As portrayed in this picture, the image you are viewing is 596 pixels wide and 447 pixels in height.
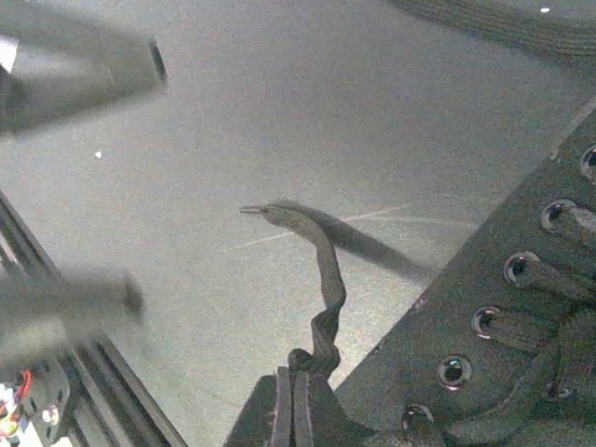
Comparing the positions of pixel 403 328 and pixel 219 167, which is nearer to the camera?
pixel 403 328

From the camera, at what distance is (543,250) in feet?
0.42

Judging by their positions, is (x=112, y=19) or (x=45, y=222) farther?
(x=45, y=222)

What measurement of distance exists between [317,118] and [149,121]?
15.0cm

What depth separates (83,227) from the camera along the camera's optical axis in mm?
388

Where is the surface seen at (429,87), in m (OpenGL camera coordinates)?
(0.054, 0.056, -0.203)

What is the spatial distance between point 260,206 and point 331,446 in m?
0.20

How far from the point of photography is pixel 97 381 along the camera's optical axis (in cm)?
34.8

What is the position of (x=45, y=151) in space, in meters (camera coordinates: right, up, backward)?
(-0.240, 0.069, -0.452)

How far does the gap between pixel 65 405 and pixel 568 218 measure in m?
0.36

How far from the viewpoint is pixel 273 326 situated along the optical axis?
0.25m

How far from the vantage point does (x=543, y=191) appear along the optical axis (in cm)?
13.5

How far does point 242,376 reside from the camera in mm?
257

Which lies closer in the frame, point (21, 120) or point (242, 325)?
point (21, 120)

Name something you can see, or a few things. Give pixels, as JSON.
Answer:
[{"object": "lace", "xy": [332, 288]}]

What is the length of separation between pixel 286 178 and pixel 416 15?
0.10 metres

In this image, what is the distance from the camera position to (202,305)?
28.3 cm

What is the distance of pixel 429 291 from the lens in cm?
14.5
